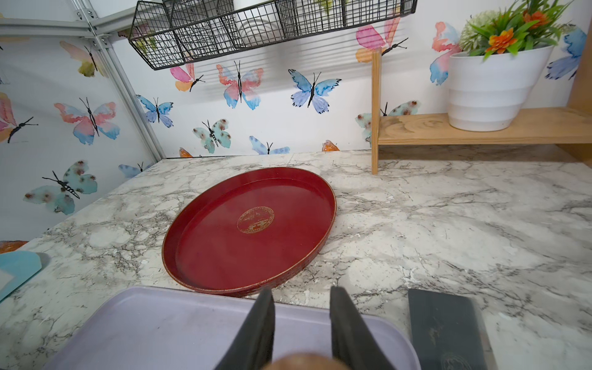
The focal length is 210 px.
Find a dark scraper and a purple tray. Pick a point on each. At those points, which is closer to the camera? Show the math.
Dark scraper: pixel (446, 330), depth ≈ 19.7 cm
Purple tray: pixel (166, 330), depth ≈ 24.6 cm
Depths: 19.7 < 24.6
Closer to the camera: dark scraper
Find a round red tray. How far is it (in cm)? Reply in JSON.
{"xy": [253, 224], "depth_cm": 37.9}
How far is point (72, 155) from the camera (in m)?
0.583
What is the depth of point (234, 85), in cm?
61.2
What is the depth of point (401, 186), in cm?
40.7
